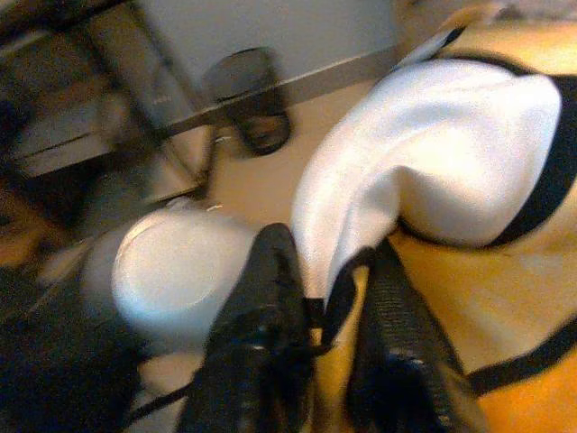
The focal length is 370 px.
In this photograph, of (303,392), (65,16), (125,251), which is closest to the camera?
(303,392)

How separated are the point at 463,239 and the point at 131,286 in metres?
0.18

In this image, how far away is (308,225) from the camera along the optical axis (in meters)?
0.08

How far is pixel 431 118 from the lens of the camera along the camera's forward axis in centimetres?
7.7

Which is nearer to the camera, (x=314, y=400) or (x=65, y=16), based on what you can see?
(x=314, y=400)

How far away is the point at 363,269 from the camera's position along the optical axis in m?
0.07

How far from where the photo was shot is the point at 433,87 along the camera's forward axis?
8.2 centimetres

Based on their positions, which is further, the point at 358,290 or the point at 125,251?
the point at 125,251

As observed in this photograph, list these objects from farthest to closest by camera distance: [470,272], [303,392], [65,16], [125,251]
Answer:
[65,16], [125,251], [470,272], [303,392]

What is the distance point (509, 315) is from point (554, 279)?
0.044 feet

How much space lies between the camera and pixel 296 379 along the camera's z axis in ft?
0.20

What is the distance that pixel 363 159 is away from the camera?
77 mm

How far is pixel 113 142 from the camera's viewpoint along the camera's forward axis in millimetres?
954

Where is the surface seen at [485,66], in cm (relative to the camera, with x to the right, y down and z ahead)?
(4.7, -3.5, 8.5)

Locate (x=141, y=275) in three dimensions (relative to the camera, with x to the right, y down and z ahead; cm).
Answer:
(-8.1, 3.4, 20.3)

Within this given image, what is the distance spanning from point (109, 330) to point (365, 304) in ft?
0.65

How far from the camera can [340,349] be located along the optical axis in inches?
2.53

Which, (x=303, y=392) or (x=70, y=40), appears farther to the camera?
(x=70, y=40)

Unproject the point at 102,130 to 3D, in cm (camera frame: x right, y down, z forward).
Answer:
(-46.7, -21.2, 92.1)

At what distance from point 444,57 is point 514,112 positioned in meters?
0.03

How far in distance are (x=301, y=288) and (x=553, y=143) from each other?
62 millimetres

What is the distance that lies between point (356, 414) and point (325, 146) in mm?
55

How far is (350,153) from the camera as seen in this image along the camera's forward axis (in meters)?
0.08
